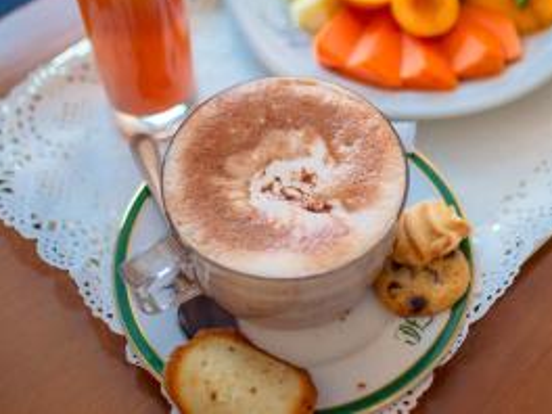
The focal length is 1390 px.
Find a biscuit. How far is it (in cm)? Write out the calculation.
Position in the image: (235, 377)
Edge pixels: (166, 366), (316, 394)
Apparent size = √((316 − 166)² + (394 − 366)²) = 153 px
True size ≈ 6.3 cm
Depth = focal length × true size ÷ apparent size = 1390 × 6.3 ÷ 153 = 57.2 cm
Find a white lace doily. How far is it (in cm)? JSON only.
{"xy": [481, 153], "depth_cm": 68.2}
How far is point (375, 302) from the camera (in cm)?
60.4
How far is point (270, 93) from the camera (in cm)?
59.9
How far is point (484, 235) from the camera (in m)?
0.641
